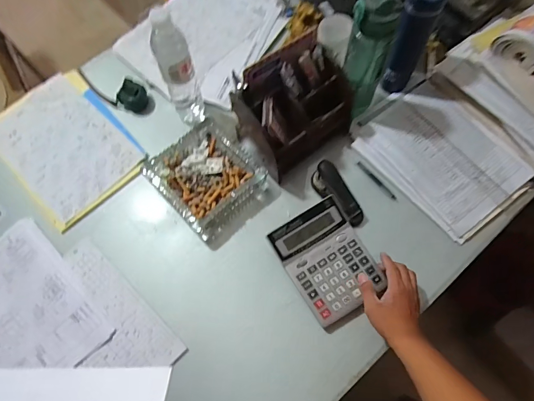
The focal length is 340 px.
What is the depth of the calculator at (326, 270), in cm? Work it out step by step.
Endpoints: (297, 215), (357, 308)
Actual span ≈ 20.1 cm
Span in pixels = √((357 − 297)² + (308 − 215)²) = 111 px
Depth = focal length × actual span / span in pixels = 340 × 20.1 / 111 = 61.6 cm
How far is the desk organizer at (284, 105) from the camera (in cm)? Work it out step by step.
Endpoints: (238, 140), (343, 70)
Actual span ≈ 23.4 cm
Span in pixels = √((343 − 238)² + (140 − 70)²) = 126 px
Depth = focal length × actual span / span in pixels = 340 × 23.4 / 126 = 63.1 cm
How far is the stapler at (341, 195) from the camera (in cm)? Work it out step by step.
Endpoints: (316, 166), (357, 227)
Actual span ≈ 14.3 cm
Span in pixels = √((357 − 316)² + (227 − 166)²) = 73 px
Depth = focal length × actual span / span in pixels = 340 × 14.3 / 73 = 66.6 cm
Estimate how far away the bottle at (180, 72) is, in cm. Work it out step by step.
Endpoints: (156, 6), (195, 125)
Actual span ≈ 23.3 cm
Span in pixels = √((195 − 156)² + (125 − 6)²) = 125 px
Depth = focal length × actual span / span in pixels = 340 × 23.3 / 125 = 63.4 cm
